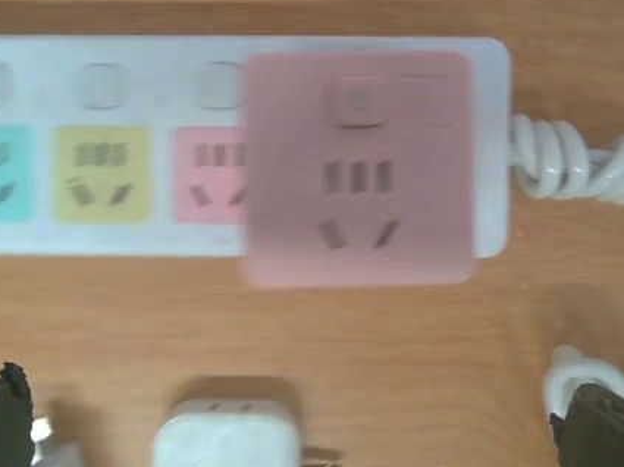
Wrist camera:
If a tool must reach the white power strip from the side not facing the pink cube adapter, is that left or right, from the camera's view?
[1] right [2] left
[2] left
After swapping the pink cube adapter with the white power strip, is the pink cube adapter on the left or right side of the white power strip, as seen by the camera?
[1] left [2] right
[1] left
